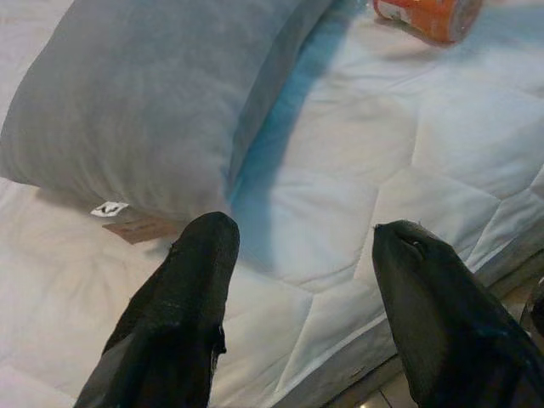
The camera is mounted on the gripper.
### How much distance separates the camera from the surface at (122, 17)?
22.5 centimeters

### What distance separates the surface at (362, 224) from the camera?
29.2 centimeters

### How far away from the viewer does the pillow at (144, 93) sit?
20.7 centimeters

